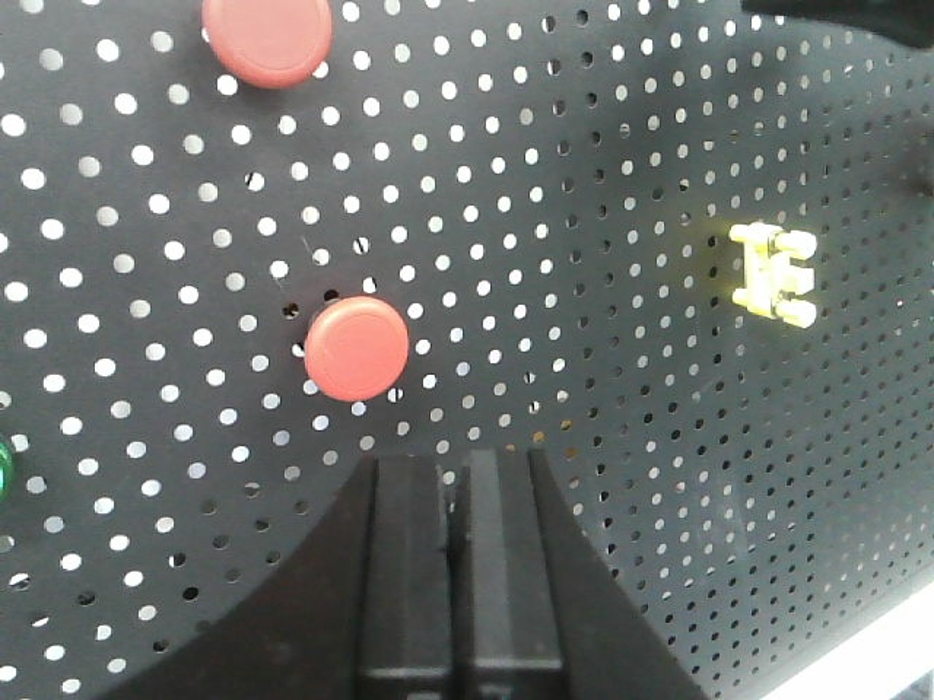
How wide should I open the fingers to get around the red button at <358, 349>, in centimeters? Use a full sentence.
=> To fit around the red button at <358, 349>, the fingers should spread 3.9cm.
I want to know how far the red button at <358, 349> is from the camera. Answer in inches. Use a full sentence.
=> The red button at <358, 349> appears at a camera distance of 10.1in.
